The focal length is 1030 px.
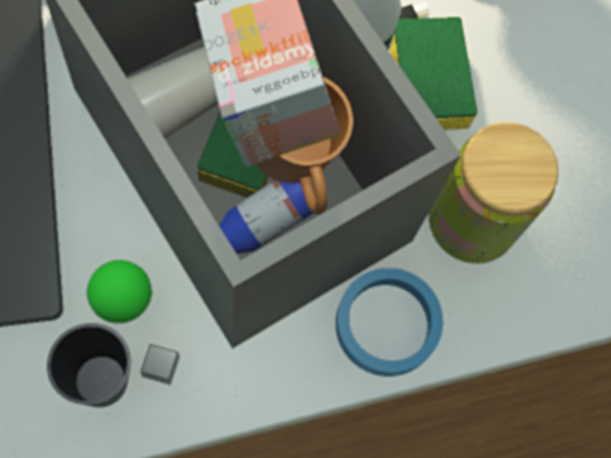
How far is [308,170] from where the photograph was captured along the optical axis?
85.9 centimetres

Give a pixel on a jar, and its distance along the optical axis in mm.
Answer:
(494, 192), 844 mm

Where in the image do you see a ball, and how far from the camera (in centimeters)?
[119,292], 89.0 centimeters

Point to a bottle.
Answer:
[264, 216]

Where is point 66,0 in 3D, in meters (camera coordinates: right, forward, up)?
(-0.182, 0.790, 0.175)

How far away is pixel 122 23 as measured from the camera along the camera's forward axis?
91.9 centimetres

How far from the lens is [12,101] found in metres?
0.985

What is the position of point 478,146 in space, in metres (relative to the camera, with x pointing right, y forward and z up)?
(0.145, 0.856, 0.069)

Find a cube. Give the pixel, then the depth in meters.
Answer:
(159,364), 0.903 meters

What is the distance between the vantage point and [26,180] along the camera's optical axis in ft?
3.155

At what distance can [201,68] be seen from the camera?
0.926 metres

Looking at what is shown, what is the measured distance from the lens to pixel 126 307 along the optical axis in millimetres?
895

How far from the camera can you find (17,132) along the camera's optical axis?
3.201ft

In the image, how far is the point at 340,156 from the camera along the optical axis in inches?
39.42
